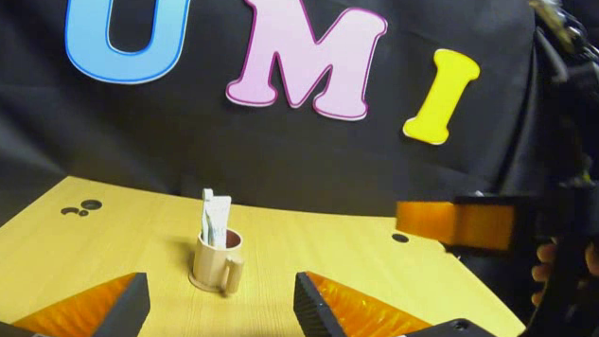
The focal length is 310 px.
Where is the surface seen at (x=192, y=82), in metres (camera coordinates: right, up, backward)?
(-0.233, 0.217, -0.617)

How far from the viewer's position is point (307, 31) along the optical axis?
631mm

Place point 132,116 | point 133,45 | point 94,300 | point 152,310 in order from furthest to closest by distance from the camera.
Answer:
1. point 132,116
2. point 133,45
3. point 152,310
4. point 94,300

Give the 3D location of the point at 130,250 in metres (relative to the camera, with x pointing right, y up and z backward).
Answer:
(-0.323, -0.194, -0.512)

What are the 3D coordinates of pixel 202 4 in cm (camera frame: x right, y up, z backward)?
(-19.1, 40.5, -54.2)

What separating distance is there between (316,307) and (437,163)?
2.913 feet

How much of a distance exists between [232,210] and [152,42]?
524 millimetres

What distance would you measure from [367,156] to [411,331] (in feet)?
2.454

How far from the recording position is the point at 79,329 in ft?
0.250

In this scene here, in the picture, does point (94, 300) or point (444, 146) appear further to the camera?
point (444, 146)

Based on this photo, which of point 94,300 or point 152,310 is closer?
point 94,300

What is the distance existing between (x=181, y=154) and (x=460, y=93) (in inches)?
32.27

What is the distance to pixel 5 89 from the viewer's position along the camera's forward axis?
44.8 cm

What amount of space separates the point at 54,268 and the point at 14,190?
0.415 m

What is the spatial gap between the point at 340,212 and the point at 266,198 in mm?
233

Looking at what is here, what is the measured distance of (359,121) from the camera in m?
0.769

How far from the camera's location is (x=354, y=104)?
74.3 cm

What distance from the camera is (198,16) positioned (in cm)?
55.1

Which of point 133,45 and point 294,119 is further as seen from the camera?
point 294,119

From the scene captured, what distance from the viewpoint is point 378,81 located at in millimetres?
732

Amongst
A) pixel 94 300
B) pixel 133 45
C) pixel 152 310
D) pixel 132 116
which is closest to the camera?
pixel 94 300

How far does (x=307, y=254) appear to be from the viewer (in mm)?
694

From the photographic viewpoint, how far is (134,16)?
50.2cm
